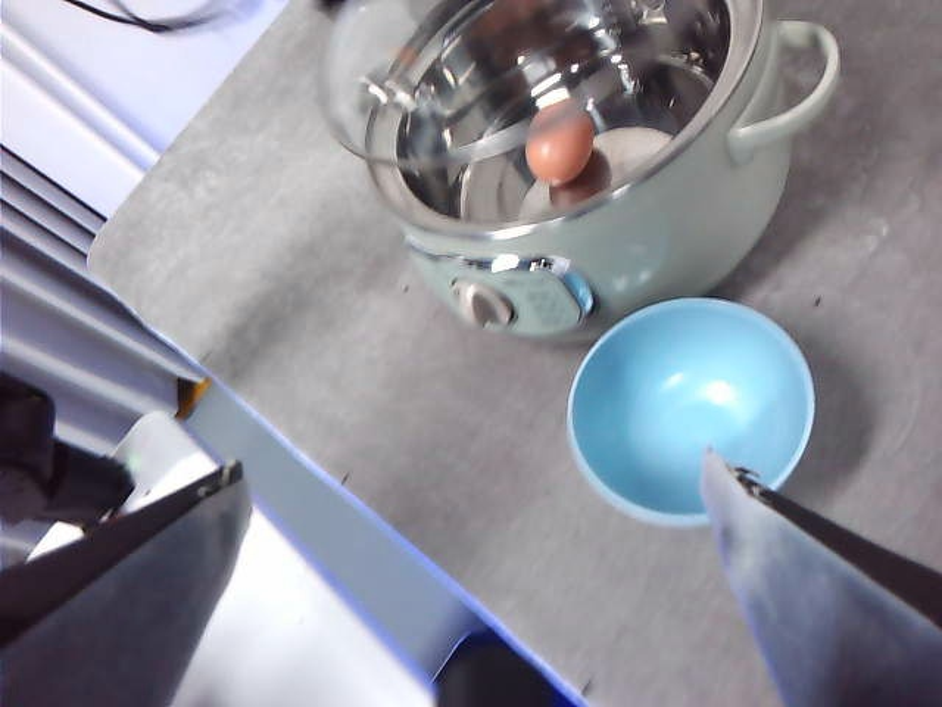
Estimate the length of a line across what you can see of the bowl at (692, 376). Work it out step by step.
Real span: about 12.2 cm
Edge pixels: (578, 464), (799, 354)
Span in the image = sqrt((799 - 578)^2 + (464 - 354)^2) = 247 px
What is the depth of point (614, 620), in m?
0.358
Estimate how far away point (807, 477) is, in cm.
34.8
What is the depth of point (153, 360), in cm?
172.1
